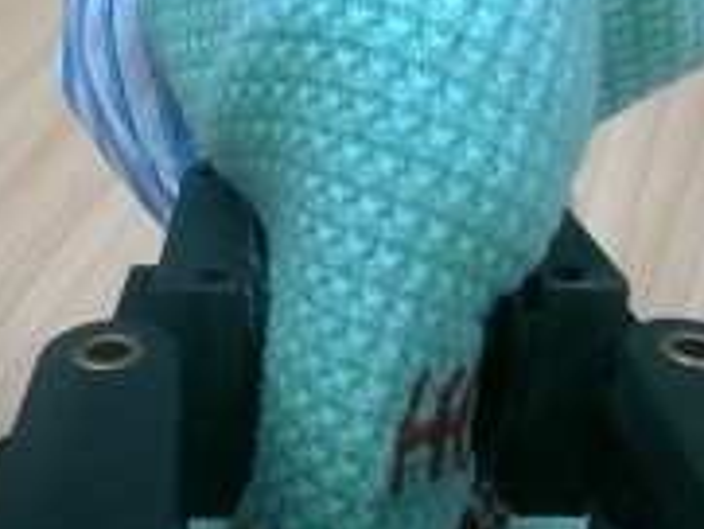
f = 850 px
Prompt: Checking: how far is the surface at (1, 344) from the surface at (87, 367)? Give it in centimeters. Leave out the unit.
Response: 26.5

Prompt: How far from the camera would you say the surface at (48, 141) is? Give it in centimeters. Leave out the unit.
Response: 35.0

Prompt: In terms of depth, which comes first from the camera: the surface at (1, 344) or the surface at (387, 320)?
Response: surface at (387, 320)

Prompt: the surface at (690, 262) vs the surface at (87, 367), which is further away
Response: surface at (690, 262)

Prompt: Estimate the camera's range to the surface at (670, 161). Give it in centimeters. Leave out the unit.
Response: 30.1

